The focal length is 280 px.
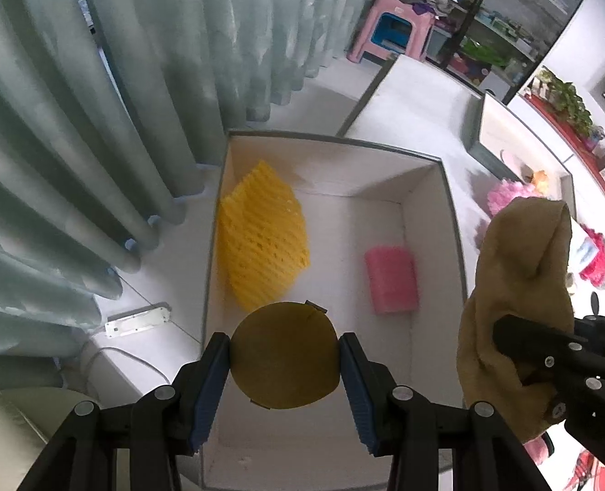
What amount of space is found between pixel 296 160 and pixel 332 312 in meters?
0.15

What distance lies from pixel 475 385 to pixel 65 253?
710 millimetres

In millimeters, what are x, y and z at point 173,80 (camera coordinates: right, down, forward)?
(-291, -397, 528)

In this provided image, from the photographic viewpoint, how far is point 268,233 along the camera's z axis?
0.790 ft

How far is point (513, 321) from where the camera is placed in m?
0.10

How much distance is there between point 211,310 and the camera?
6.98 inches

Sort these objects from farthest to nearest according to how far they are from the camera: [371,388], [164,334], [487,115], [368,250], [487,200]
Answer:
[164,334]
[487,115]
[487,200]
[368,250]
[371,388]

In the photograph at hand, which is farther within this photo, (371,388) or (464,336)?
(464,336)

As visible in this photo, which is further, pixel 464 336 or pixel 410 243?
pixel 410 243

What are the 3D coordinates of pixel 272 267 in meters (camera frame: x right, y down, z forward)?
(-0.026, 0.018, 0.236)

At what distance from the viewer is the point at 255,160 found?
0.825 feet

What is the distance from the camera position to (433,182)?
25.1 cm

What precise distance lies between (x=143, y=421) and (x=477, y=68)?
190.9cm

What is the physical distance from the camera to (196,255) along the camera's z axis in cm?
82.1

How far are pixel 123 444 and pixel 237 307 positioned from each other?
0.20m

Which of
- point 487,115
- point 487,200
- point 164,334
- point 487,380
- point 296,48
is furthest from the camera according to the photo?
point 296,48

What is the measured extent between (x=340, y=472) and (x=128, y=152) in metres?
0.65

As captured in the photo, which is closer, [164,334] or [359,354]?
[359,354]

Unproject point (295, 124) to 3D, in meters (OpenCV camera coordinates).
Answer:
(-0.022, -0.478, 1.035)

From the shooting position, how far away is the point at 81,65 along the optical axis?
26.8 cm

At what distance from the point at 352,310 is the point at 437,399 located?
0.12 metres

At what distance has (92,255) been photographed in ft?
1.94

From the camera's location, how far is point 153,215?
0.82 metres
